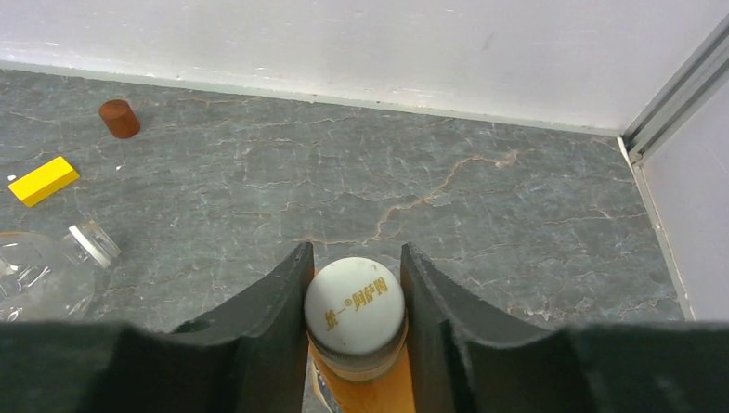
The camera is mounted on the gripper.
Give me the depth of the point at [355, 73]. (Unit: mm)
465
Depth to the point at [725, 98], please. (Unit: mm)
384
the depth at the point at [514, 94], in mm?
467
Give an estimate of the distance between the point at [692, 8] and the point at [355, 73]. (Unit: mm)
329
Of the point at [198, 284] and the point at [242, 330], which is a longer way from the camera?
point at [198, 284]
